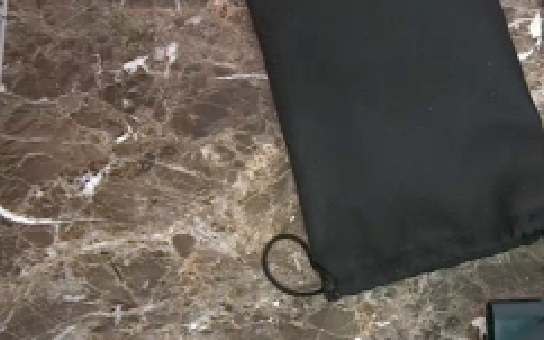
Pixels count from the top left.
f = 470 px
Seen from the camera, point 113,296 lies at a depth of 14.6 in.
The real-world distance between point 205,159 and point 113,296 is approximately 4.4 in.
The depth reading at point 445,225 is 13.4 in.
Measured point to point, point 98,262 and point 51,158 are 3.2 in apart.
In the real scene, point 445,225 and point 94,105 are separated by 10.9 in, point to point.
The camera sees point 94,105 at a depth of 16.2 in.
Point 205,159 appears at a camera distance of 15.3 in.
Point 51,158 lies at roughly 15.9 in from the camera.
